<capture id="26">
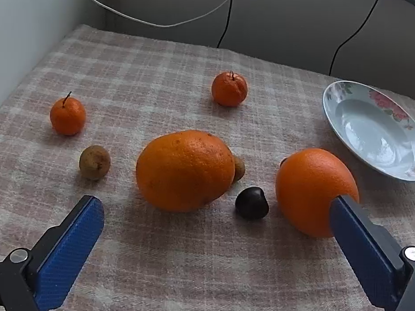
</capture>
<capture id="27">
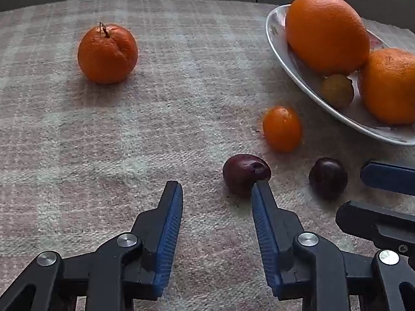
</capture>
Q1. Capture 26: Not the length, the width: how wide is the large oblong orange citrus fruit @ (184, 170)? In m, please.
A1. 0.069 metres

